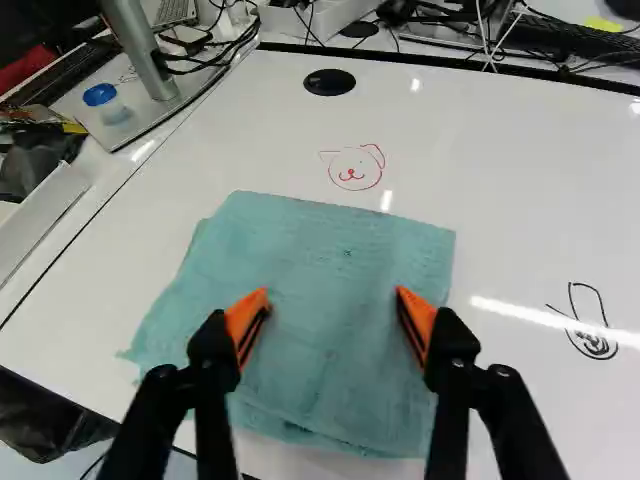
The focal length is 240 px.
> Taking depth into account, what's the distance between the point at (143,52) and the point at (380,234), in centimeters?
49.8
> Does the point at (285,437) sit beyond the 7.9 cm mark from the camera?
yes
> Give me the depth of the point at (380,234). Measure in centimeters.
22.8
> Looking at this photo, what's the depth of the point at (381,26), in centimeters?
50.0
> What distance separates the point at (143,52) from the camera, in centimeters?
38.1
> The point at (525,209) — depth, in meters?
0.254
